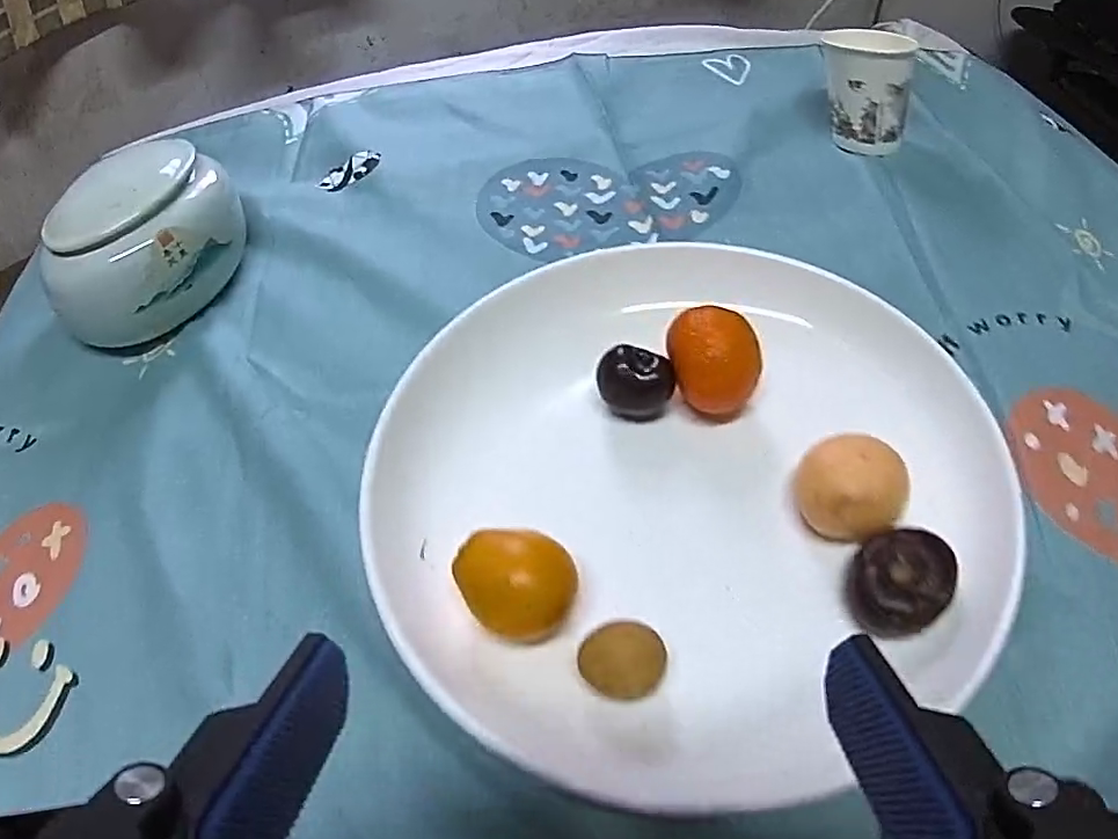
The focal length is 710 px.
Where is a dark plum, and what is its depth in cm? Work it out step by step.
Location: (634, 384)
Edge pixels: (595, 374), (673, 393)
Span in the image = √((673 - 595)² + (393 - 374)²) = 80 px
True span ≈ 3.3 cm
Distance from the camera = focal length × true span / span in the image = 710 × 3.3 / 80 = 29.3 cm
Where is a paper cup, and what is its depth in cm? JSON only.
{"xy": [869, 92], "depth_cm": 41.3}
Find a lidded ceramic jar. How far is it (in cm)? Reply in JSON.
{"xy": [141, 242], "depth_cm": 31.7}
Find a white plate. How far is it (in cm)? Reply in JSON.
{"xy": [399, 433], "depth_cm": 27.5}
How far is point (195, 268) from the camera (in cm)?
34.5
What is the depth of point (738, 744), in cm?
21.8
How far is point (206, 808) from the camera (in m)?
0.068
